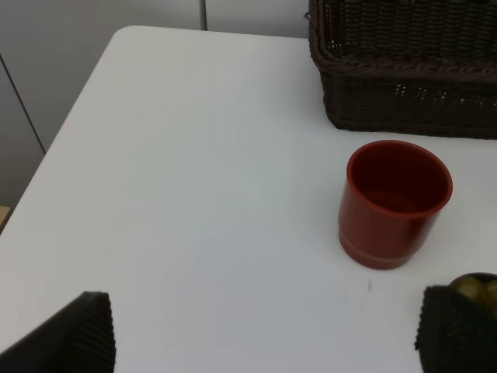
1. left/right distance from the fingertips to the cup
(in mm) Roughly is fine.
right by 129
2. Determine if the end effector, advanced 100 millimetres along its pointing direction, would still be short of the cup. True or false?
true
